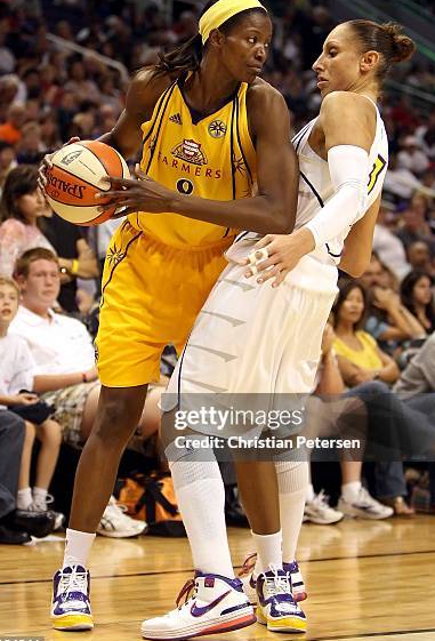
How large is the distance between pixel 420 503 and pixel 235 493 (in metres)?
1.93

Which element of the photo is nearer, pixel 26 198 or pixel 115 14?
pixel 26 198

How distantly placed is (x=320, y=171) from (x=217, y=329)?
2.21 ft

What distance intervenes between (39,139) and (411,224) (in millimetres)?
5615

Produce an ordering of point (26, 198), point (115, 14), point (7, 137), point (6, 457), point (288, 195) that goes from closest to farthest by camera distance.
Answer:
point (288, 195)
point (6, 457)
point (26, 198)
point (7, 137)
point (115, 14)

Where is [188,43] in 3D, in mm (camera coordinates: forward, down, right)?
(7555, -859, -89)

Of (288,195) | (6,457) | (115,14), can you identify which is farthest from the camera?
(115,14)

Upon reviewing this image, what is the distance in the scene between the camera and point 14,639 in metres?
6.91

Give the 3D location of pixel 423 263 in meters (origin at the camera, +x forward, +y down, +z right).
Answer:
(21.50, -0.50, 1.82)

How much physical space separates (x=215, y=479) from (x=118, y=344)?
0.57 m

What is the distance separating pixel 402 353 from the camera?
15763mm

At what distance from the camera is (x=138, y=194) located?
6.86 metres

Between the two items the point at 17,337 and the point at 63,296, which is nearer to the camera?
the point at 17,337

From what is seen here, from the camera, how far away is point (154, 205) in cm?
687

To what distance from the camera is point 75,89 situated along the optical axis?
26.4m

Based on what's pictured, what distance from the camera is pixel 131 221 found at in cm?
781

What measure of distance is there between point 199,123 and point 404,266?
1537 cm

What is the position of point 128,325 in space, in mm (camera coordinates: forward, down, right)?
(7531, 14, -276)

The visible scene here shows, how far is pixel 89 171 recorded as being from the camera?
7.02 m

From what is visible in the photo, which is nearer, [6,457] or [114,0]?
[6,457]

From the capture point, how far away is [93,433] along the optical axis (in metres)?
7.59

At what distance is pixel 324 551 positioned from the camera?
11139 mm

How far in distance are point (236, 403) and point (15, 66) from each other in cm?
1993
